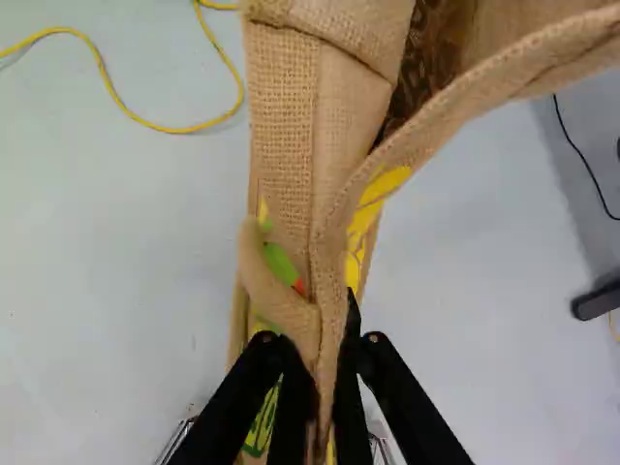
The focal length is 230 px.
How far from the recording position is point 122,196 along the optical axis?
64.8 cm

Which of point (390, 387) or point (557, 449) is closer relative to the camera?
point (390, 387)

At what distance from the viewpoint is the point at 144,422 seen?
0.69 m

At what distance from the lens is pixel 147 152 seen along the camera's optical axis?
642mm

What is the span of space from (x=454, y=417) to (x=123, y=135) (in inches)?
52.00

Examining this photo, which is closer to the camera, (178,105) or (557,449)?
(178,105)

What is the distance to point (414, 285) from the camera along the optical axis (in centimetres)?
70.7

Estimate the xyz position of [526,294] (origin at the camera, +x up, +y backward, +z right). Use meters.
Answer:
(-0.166, -0.727, 0.660)

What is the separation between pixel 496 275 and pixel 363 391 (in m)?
0.55

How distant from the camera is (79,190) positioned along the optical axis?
0.64m

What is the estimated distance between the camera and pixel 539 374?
0.75 m

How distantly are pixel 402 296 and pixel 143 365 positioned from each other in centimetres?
80.7

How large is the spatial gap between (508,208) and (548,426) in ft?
2.54

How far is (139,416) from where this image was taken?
0.69 metres

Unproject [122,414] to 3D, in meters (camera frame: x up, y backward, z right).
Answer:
(-0.531, -0.689, -0.603)

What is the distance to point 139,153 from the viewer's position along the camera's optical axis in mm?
642
